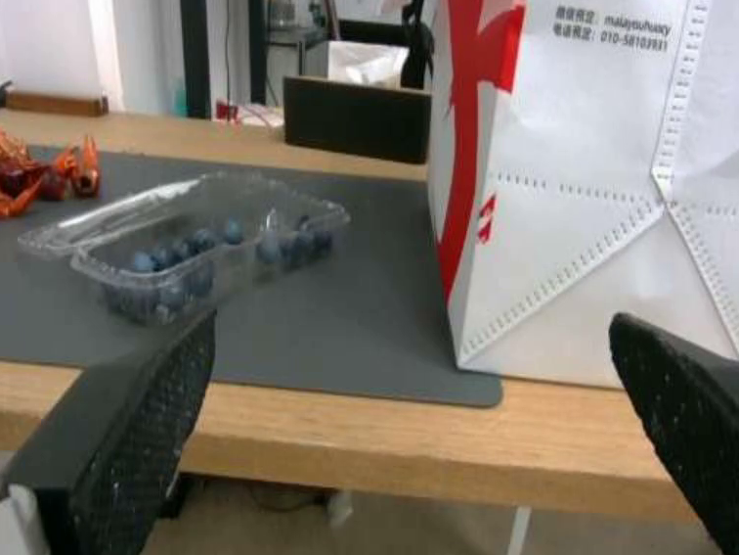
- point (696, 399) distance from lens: 8.9cm
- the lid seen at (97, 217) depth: 38.4cm
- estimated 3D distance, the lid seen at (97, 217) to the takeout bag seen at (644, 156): 38.9cm
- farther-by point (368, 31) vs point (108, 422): 255.7cm
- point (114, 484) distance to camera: 7.5cm
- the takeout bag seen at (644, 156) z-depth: 24.1cm
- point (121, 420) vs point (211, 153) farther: Point (211, 153)
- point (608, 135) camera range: 24.1cm
